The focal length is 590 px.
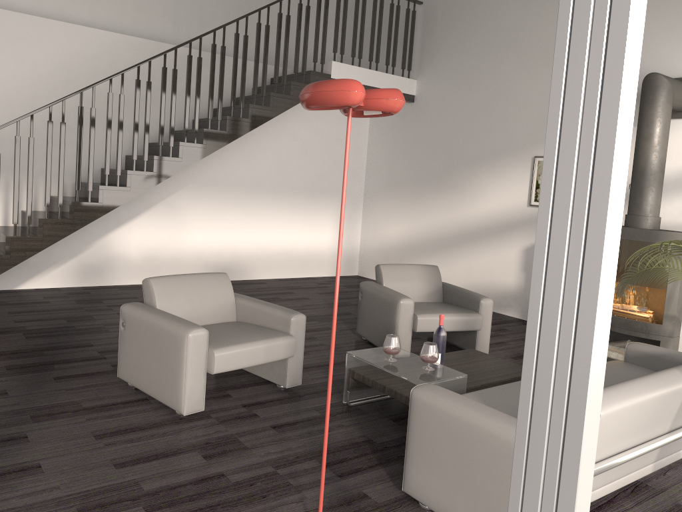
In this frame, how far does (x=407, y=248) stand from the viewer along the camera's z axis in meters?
8.58

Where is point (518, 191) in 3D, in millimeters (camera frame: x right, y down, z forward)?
(2125, -496, 7066)

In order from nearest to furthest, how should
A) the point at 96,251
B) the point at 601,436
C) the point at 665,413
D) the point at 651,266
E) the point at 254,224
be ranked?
the point at 601,436
the point at 665,413
the point at 651,266
the point at 96,251
the point at 254,224

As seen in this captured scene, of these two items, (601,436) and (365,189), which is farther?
(365,189)

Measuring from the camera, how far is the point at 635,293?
5.42m

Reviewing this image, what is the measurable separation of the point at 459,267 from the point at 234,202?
3155mm

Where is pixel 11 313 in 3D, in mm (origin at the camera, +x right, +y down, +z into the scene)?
(-3085, 754, 5528)

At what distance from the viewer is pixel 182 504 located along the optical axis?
101 inches

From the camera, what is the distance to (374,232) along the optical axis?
918cm

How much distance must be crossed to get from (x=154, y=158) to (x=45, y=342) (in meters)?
2.36

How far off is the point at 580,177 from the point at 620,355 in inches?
190

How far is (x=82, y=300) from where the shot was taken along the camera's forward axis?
629 centimetres

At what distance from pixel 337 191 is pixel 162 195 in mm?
2737

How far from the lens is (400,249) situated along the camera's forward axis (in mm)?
8710

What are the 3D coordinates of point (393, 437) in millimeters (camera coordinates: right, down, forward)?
(302, 1178, 3413)

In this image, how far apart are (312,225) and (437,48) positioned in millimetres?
3096

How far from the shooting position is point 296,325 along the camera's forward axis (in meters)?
3.98

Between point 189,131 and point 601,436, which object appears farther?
point 189,131

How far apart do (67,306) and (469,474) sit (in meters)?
4.87

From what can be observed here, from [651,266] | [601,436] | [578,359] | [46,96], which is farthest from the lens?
[46,96]

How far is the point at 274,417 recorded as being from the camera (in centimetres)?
356

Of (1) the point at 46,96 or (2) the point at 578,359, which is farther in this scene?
(1) the point at 46,96

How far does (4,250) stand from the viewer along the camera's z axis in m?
5.61
